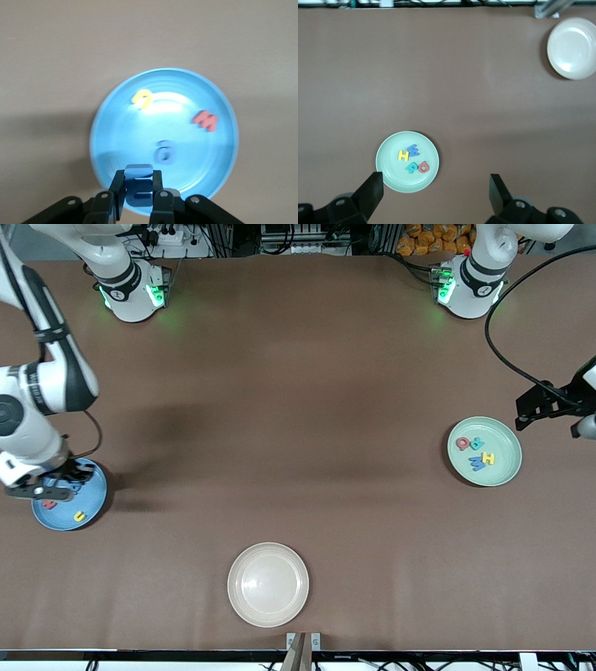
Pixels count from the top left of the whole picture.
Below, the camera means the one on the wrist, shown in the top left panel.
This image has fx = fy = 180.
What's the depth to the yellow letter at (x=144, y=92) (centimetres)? About 24.5 cm.
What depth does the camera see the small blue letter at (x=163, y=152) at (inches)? About 10.2 in.
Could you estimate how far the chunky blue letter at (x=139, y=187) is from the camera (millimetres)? About 138 mm.
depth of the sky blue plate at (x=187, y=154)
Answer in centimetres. About 26.5 cm.
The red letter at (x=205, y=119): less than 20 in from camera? Yes.
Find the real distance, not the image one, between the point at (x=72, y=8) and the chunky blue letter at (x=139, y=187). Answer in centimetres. About 23.3 cm.
